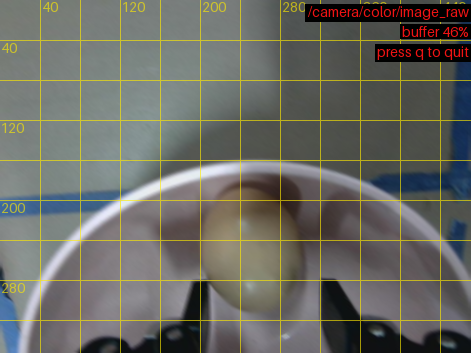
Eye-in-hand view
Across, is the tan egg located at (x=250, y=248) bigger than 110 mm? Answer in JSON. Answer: {"value": false}
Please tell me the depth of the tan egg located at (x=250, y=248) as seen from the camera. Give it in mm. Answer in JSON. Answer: {"value_mm": 140}
